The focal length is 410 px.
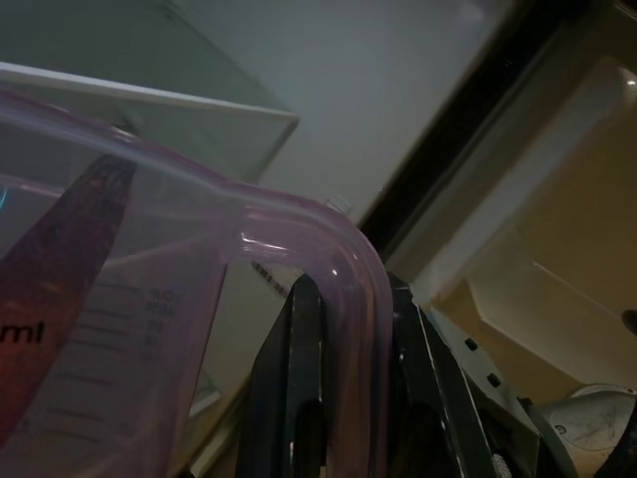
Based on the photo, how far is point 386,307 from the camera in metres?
0.079

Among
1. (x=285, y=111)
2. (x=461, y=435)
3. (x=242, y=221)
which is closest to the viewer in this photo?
(x=461, y=435)

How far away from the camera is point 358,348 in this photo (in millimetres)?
76

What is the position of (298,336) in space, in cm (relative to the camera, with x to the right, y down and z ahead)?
(-0.4, 1.7, 7.1)

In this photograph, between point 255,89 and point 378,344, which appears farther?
point 255,89

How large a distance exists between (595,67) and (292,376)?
0.328 metres

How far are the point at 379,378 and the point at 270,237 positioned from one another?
0.039 metres

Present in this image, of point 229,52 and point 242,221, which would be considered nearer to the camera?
point 242,221

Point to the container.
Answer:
[149,300]

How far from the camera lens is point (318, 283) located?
0.084 m

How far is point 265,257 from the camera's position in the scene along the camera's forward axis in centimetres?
9.4

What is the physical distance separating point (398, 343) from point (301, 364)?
1.8cm

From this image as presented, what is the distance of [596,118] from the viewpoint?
29.3cm

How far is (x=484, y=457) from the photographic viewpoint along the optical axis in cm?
6.1

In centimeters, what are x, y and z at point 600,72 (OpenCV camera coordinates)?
(19.6, -11.7, 28.5)

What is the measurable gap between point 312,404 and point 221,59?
0.428 metres

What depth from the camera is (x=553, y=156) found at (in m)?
0.306

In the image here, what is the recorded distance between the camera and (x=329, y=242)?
3.38 inches
